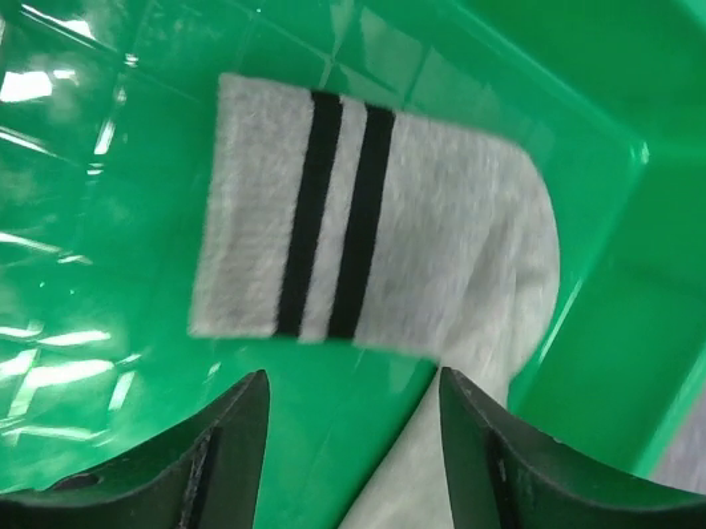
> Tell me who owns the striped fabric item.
I can't tell who owns it from the photo.
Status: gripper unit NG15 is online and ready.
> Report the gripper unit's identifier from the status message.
The gripper unit's identifier is NG15.
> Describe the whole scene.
A grey sock with two black stripes lies in a shiny green plastic bin or tray with raised sides. Two black gripper fingers reach in from the bottom of the view, and bright reflections show on the tray's surface at the left.
> How far from the tips of my gripper is the grey sock at pixel (378, 226)?
5.1 cm
> Align with the green tray at pixel (670, 226): left or right?
right
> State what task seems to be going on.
The gripper seems to be picking up or placing a piece of fabric in a container.
